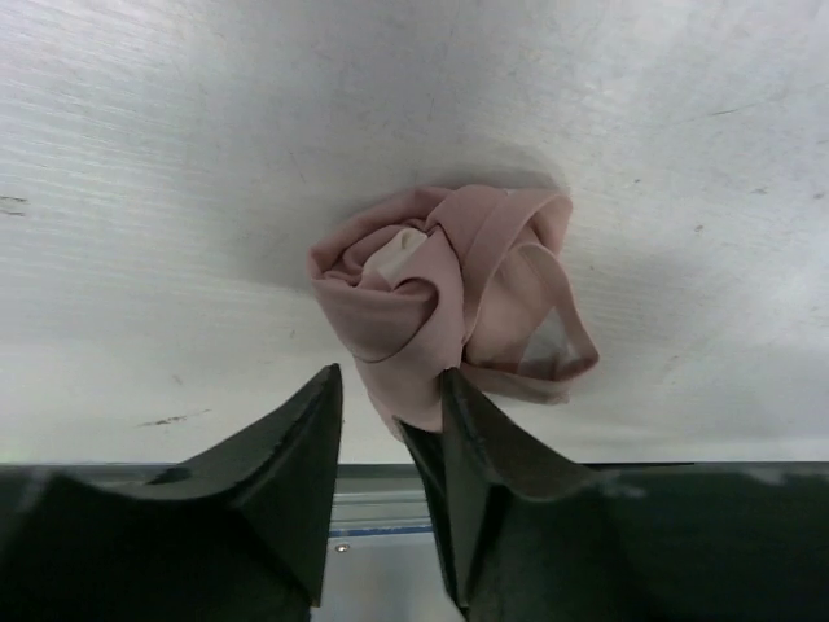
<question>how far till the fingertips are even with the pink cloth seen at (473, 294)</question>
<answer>Projected onto the approach axis, the distance from the fingertips to the pink cloth seen at (473, 294) comes to 0.3in.</answer>
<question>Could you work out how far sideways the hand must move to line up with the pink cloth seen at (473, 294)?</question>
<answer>For the fingers to line up with the pink cloth seen at (473, 294), the hand should shift 0.8in right.</answer>
